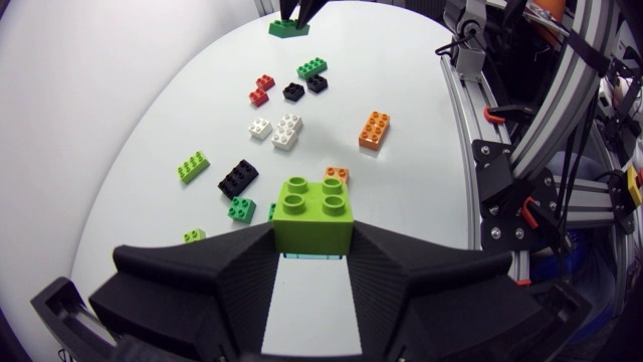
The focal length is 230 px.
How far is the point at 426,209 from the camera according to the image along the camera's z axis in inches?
10.77

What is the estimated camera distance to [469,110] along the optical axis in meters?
0.303

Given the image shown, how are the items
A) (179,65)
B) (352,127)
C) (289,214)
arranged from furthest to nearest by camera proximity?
1. (179,65)
2. (352,127)
3. (289,214)

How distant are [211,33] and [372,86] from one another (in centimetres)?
86.3

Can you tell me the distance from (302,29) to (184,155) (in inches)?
13.53

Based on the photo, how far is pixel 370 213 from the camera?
290 millimetres

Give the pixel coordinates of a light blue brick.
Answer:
(312, 256)

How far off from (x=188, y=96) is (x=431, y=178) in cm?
64.4

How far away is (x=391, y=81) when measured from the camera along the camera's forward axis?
427 millimetres

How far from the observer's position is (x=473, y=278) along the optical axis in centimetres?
3.6

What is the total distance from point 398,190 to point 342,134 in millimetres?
134

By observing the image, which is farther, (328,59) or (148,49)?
(148,49)

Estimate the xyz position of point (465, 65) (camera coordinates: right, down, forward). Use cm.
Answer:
(29.4, -18.6, 33.2)

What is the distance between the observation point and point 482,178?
0.224 metres

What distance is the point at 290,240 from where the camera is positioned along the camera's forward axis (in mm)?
90

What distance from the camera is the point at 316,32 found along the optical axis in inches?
24.71

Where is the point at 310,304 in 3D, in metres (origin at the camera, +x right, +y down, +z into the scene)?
(0.000, 0.169, 0.239)

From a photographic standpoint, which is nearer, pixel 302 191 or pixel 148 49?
pixel 302 191
